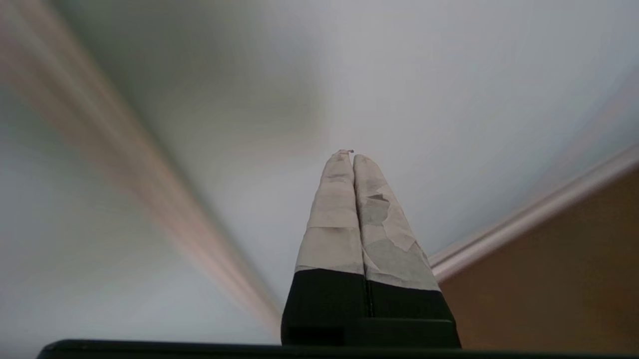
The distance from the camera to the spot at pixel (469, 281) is 89.6cm.
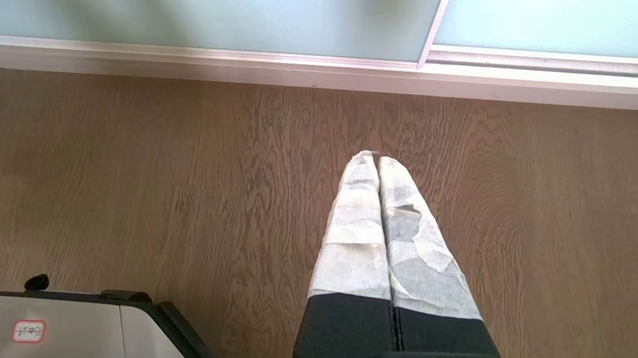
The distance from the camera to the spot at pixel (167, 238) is 70.6cm.
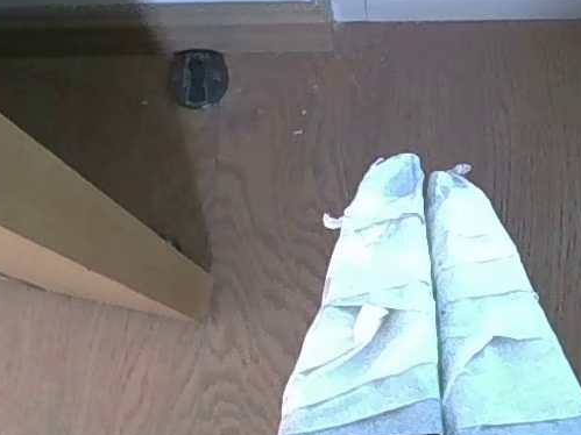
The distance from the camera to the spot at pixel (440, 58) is 75.3cm.
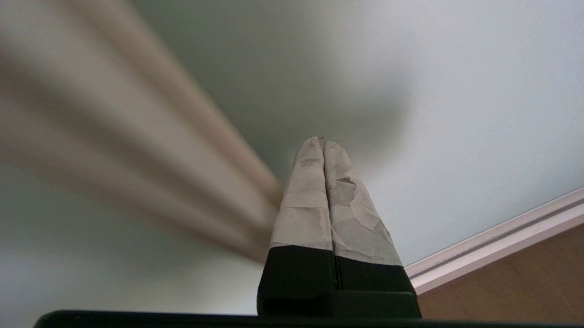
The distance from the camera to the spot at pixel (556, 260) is 61.6cm.
